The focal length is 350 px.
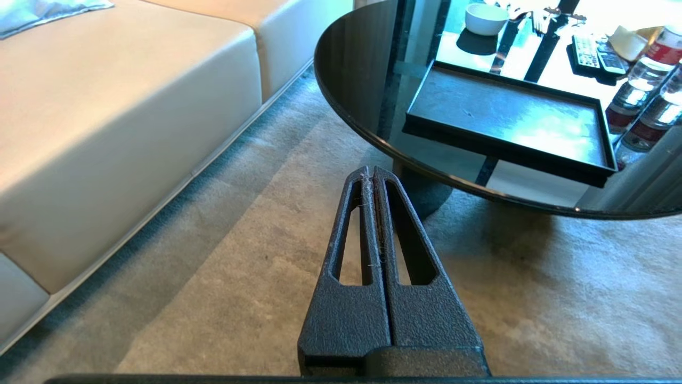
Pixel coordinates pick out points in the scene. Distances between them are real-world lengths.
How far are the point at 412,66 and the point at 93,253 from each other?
80.7 cm

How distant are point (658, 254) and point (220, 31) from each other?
4.645 feet

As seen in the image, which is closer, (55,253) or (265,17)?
(55,253)

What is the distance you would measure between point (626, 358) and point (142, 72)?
4.204 ft

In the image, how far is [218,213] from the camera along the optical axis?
1.037 m

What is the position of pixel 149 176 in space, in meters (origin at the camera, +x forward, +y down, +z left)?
(0.790, -0.051, 0.439)

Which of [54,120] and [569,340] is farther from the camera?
[569,340]

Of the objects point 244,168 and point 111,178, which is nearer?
point 111,178

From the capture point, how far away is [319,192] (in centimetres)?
111.5

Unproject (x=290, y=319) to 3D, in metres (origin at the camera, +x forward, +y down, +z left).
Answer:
(0.839, 0.292, 0.124)

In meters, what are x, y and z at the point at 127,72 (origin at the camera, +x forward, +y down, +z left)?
(0.752, -0.276, 0.468)

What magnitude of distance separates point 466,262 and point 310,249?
43.9 cm

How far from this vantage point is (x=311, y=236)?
1.001 m

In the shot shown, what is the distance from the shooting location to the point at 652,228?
3.537 ft

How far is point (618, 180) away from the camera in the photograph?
57.0 cm

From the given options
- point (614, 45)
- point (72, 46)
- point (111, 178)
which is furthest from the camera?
point (614, 45)

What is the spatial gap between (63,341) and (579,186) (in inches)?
42.59

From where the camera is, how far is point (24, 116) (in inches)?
24.80

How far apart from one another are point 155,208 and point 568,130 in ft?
3.020

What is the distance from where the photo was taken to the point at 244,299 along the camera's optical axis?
861 millimetres

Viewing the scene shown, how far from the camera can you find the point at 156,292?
0.857 meters

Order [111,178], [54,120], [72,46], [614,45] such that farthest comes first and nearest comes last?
[614,45]
[72,46]
[111,178]
[54,120]

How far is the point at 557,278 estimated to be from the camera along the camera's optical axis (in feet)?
3.114
